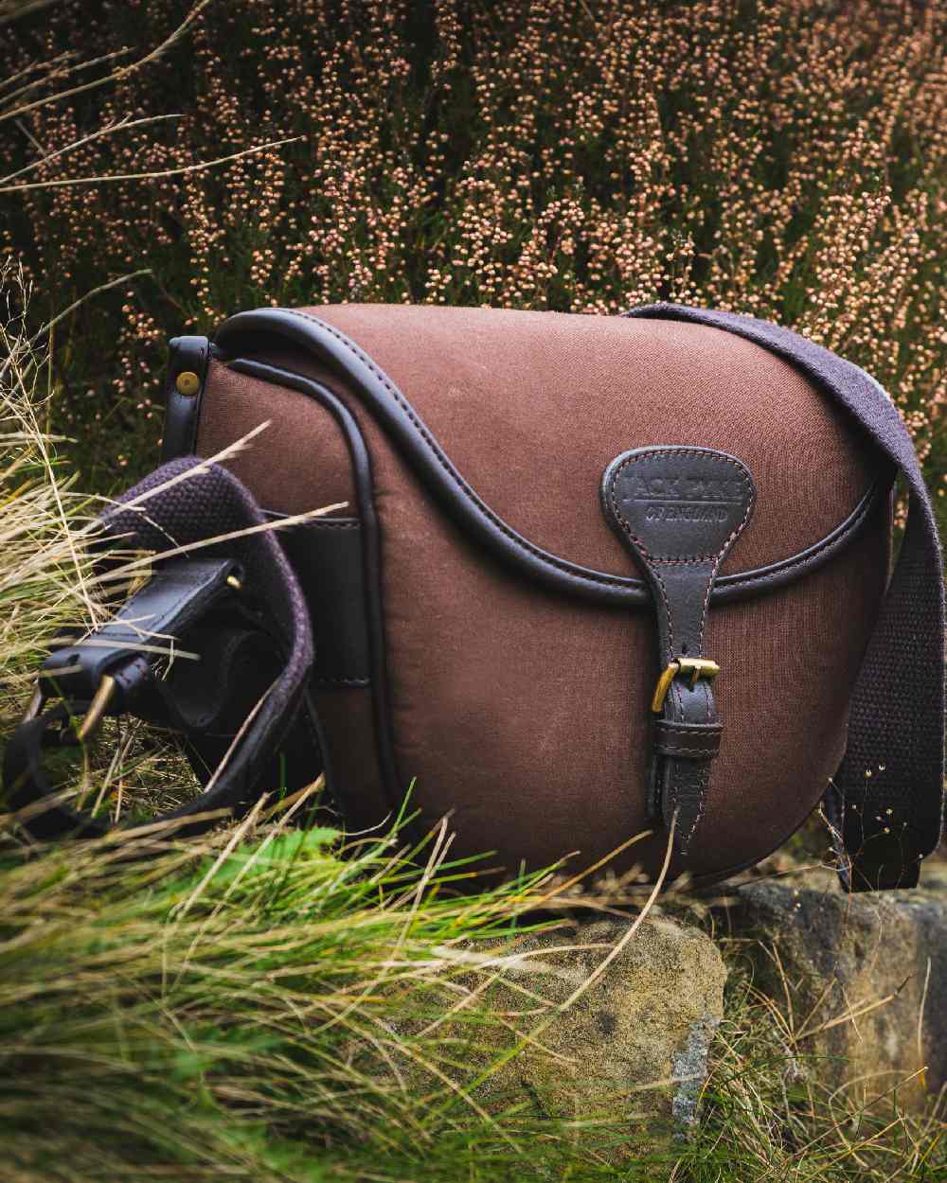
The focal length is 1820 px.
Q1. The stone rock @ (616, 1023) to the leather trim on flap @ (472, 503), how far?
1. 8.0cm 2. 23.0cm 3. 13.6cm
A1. 2

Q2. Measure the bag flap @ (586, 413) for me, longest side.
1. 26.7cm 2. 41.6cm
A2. 1

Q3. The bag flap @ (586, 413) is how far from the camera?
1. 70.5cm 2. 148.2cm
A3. 1

